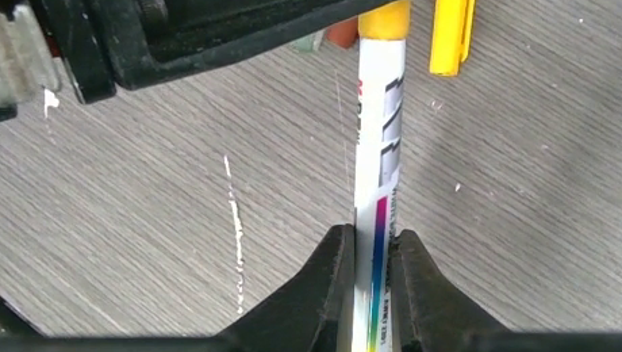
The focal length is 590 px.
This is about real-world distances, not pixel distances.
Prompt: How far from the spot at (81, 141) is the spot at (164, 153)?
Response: It's about 4 centimeters.

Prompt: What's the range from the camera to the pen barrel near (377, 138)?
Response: Its depth is about 13 centimeters.

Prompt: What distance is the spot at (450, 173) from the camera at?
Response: The depth is 23 centimeters.

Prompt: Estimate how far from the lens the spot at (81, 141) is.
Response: It's about 29 centimeters away.

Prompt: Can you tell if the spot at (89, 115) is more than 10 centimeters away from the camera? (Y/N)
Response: Y

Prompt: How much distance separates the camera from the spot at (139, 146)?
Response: The spot at (139, 146) sits about 28 centimeters away.

